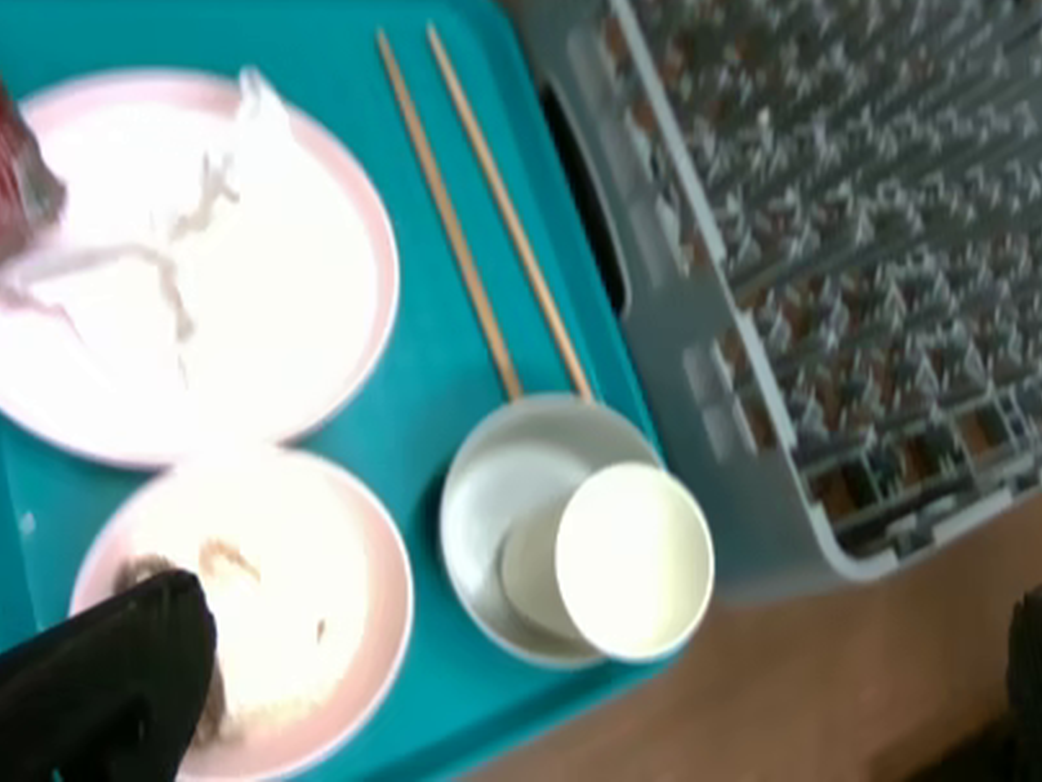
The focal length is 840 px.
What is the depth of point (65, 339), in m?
0.34
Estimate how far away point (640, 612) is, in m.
0.34
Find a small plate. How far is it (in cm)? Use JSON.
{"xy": [550, 437], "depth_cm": 42.5}
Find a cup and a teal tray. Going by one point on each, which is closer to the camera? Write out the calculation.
Cup: at (607, 558), depth ≈ 34.5 cm
Teal tray: at (70, 16), depth ≈ 39.6 cm
Depths: 34.5 < 39.6
Closer to the camera: cup
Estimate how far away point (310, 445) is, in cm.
38.4
